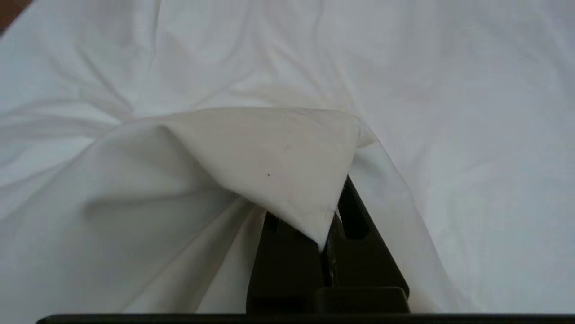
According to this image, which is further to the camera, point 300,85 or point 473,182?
point 300,85

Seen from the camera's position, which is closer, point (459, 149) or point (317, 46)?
point (459, 149)

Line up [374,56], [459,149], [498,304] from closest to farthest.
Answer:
[498,304] < [459,149] < [374,56]

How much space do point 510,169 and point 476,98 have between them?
100mm

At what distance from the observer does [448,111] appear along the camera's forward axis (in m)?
0.34

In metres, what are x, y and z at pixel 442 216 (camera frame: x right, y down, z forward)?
(0.149, 0.050, 0.277)

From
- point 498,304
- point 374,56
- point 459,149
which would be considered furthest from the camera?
point 374,56

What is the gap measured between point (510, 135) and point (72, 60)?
610 millimetres

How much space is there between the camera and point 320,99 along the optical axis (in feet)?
1.19

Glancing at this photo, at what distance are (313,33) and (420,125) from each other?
22.4 centimetres

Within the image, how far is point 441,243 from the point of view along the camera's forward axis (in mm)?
267

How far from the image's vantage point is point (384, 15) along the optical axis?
0.46m

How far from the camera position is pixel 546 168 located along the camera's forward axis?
0.29 metres

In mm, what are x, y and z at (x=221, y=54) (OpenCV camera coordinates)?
(-98, -162, 430)

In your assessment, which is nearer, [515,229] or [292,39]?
[515,229]

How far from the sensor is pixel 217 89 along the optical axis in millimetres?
382

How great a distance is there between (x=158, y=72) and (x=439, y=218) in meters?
0.41

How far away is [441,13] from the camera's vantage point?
1.485 feet

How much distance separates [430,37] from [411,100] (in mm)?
136

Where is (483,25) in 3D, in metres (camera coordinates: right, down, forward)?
(0.291, -0.205, 0.427)

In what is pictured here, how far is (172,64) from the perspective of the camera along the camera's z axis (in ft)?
1.40

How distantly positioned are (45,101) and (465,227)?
54.1cm

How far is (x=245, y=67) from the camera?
408 mm
